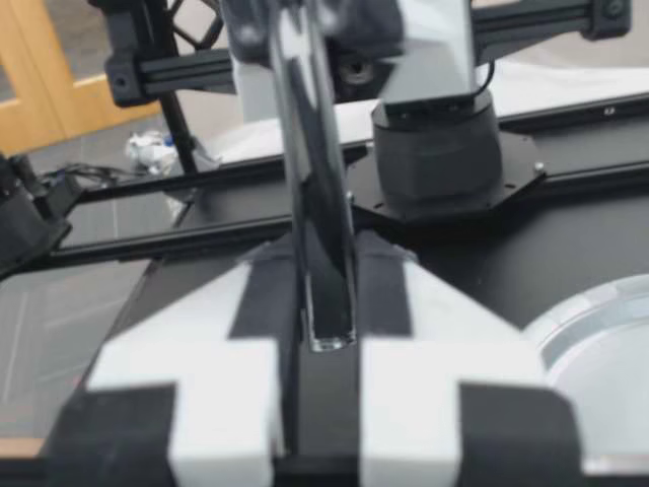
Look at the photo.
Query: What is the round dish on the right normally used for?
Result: Holding or serving food
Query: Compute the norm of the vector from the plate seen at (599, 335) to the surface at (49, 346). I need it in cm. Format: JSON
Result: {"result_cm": 172.0}
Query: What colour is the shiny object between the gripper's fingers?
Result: The shiny object is silver.
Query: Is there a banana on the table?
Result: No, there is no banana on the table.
